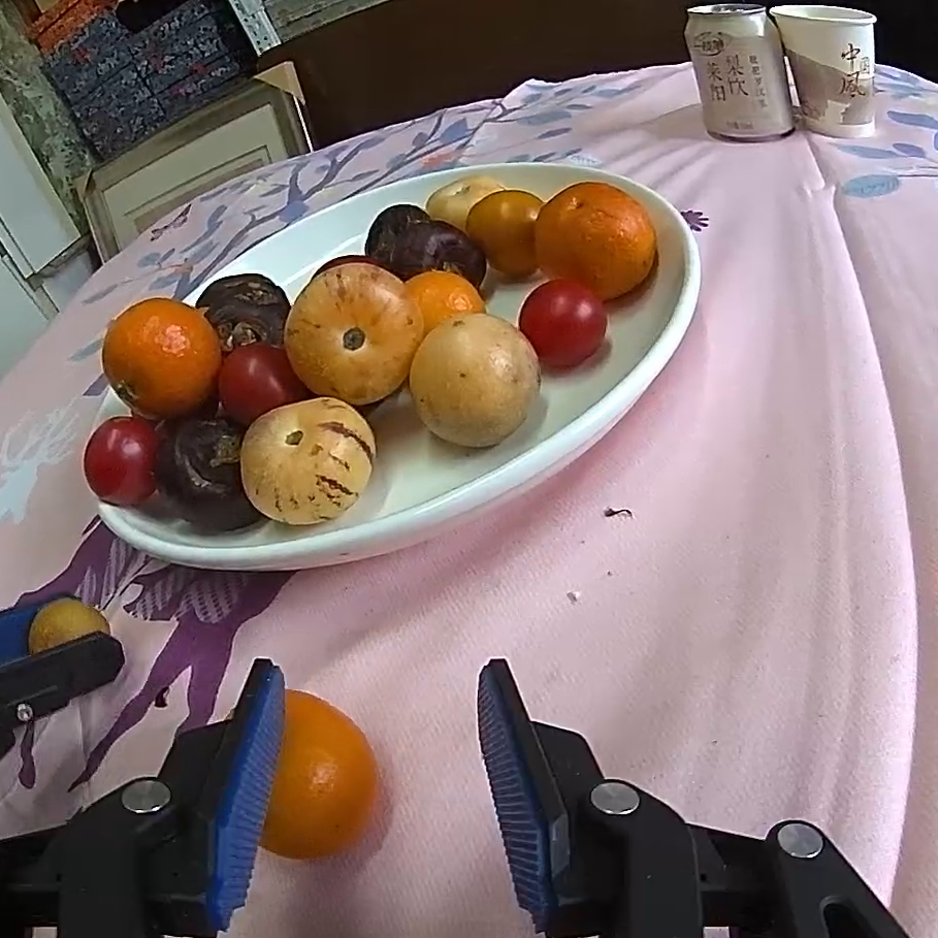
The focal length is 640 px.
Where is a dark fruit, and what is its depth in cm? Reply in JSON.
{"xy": [198, 463], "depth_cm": 20.1}
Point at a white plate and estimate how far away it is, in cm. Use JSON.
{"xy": [439, 500], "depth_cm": 14.9}
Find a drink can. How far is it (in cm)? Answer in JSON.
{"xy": [737, 54], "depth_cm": 26.4}
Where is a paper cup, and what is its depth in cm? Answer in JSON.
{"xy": [822, 82], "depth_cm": 24.9}
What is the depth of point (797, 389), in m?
0.17
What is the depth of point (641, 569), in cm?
15.3
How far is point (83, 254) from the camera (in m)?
1.43
